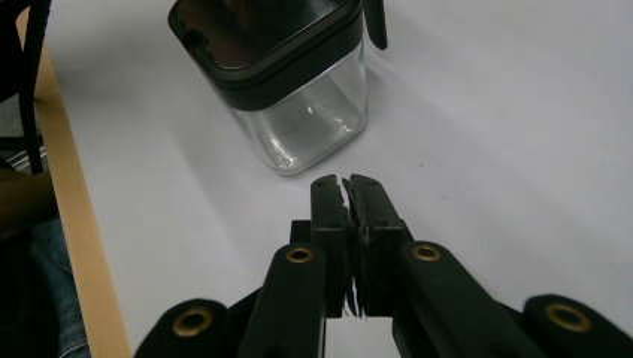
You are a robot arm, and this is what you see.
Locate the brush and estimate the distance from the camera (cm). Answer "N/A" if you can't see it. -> N/A
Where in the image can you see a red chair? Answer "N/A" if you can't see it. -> N/A
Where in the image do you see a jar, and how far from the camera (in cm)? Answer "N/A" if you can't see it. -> (299, 112), 15.1 cm
